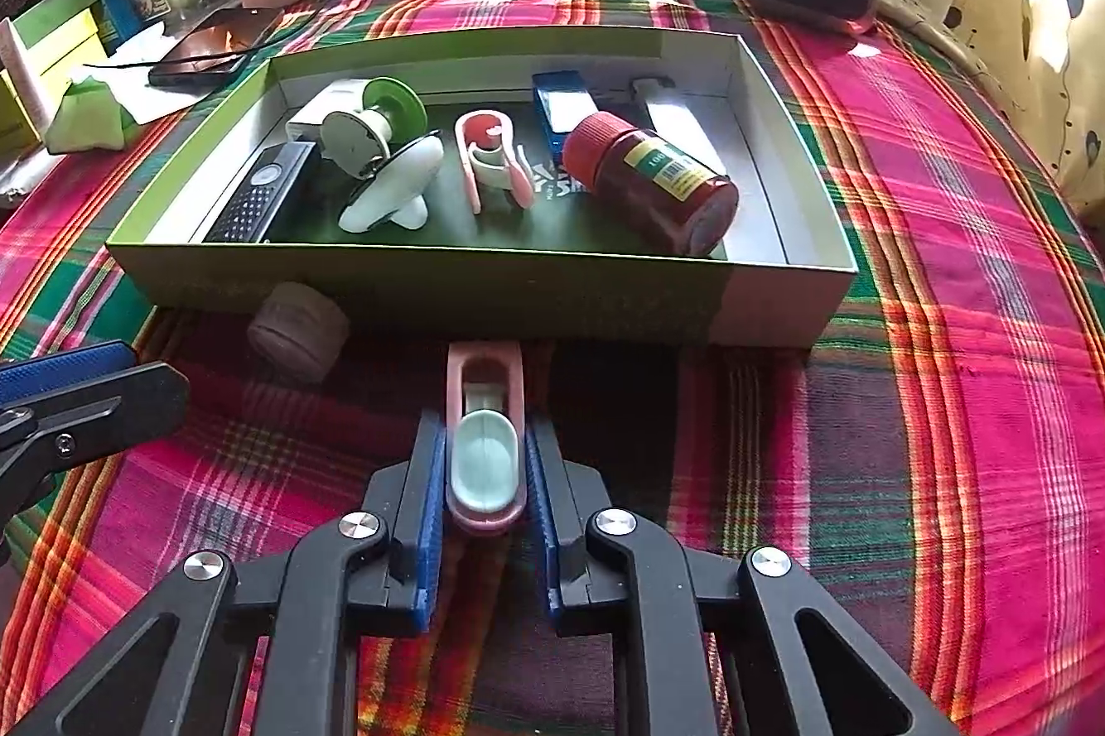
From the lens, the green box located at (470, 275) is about 13cm away.
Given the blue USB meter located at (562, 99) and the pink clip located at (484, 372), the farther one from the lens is the blue USB meter.
